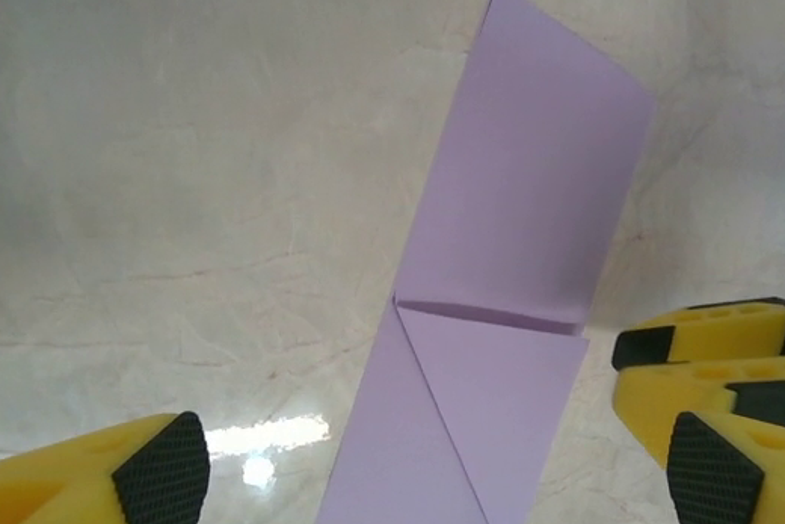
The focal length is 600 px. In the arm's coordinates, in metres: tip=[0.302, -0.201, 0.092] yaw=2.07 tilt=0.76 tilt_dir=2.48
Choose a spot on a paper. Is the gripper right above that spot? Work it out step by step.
Paper: pixel (477, 349)
Where the gripper would land: (237, 321)
Error right in the picture ≈ 0.084 m
Error up in the picture ≈ -0.030 m
Picture right, in the arm's axes = (cos(yaw), sin(yaw)) = (cos(2.07), sin(2.07)) = (-0.479, 0.878)
Picture up, in the arm's axes = (-sin(yaw), cos(yaw)) = (-0.878, -0.479)
Move = error right × picture right + error up × picture up = 0.084 × (-0.479, 0.878) + (-0.030) × (-0.878, -0.479) = (-0.014, 0.088) m
Goal = tip + move = (0.302, -0.201) + (-0.014, 0.088) = (0.288, -0.113) m
Length of the move = √((-0.014)² + 0.088²) = 0.089 m
Lined up (within 0.02 m)? 0.089 ≥ 0.02, so no
